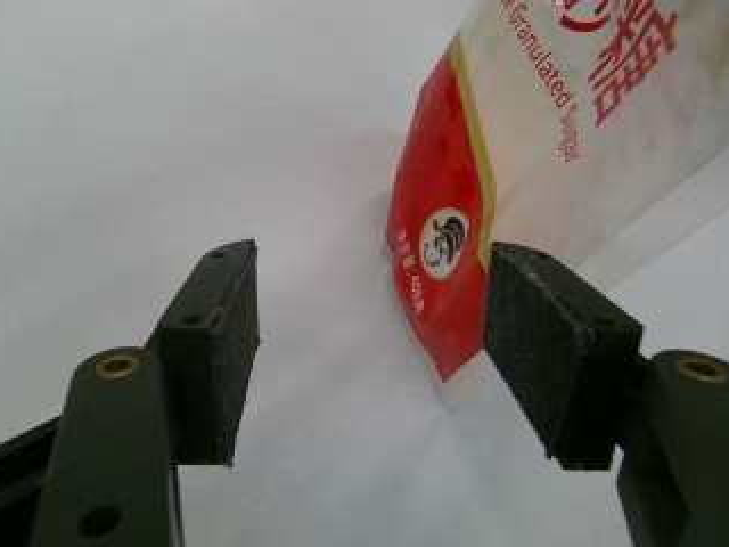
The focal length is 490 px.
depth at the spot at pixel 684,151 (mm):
95
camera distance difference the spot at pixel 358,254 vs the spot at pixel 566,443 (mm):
110
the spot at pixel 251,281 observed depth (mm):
102
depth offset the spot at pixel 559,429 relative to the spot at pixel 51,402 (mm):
-55
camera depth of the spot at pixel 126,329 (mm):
150
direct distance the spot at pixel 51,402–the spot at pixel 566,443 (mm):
133
